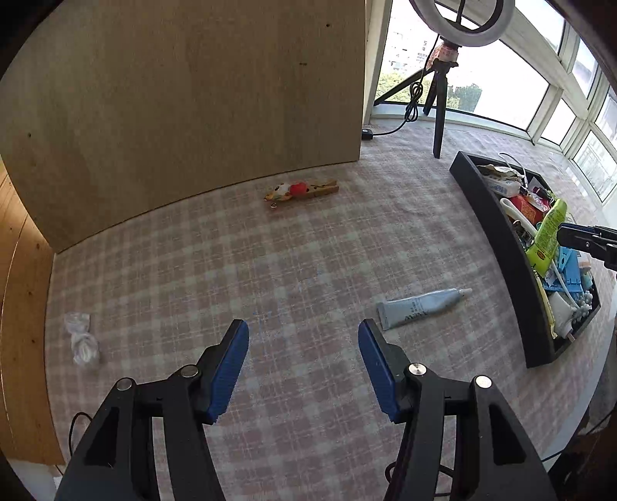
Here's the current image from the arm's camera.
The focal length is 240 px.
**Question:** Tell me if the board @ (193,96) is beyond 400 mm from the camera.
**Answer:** No

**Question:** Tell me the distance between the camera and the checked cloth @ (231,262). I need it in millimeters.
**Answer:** 243 mm

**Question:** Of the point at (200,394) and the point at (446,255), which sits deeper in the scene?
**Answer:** The point at (446,255)

